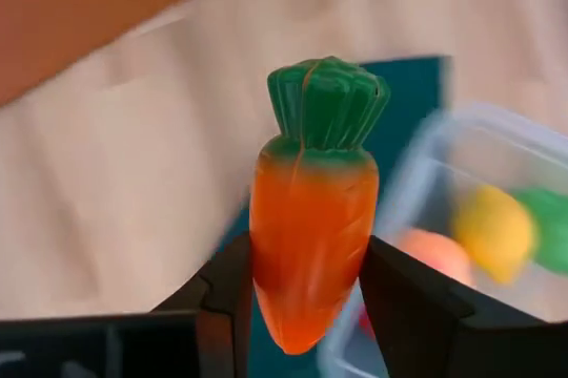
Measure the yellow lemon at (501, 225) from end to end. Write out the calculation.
Real span: about 4.4 cm
Edges: (470, 261), (521, 203)
Span in the image = sqrt((521 - 470)^2 + (261 - 203)^2) = 77 px
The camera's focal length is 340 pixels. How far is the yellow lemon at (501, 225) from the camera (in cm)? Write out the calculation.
Distance = focal length * real span / span in the image = 340 * 4.4 / 77 = 19.4 cm
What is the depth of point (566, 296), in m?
0.242
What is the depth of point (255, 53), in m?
0.236
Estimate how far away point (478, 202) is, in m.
0.210
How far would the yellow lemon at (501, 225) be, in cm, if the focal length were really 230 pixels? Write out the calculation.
Distance = focal length * real span / span in the image = 230 * 4.4 / 77 = 13.1 cm
